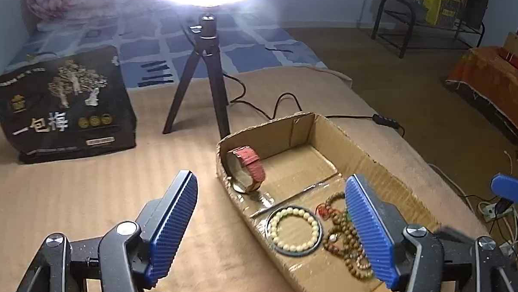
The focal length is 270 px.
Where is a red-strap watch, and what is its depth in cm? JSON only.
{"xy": [245, 167], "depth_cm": 31.2}
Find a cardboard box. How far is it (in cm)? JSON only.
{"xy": [307, 155], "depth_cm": 40.6}
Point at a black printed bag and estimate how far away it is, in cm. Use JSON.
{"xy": [63, 106], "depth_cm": 31.2}
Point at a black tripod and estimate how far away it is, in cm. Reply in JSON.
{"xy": [207, 44], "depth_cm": 34.7}
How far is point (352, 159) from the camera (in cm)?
36.0
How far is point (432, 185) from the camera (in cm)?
37.9
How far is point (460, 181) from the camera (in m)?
0.827
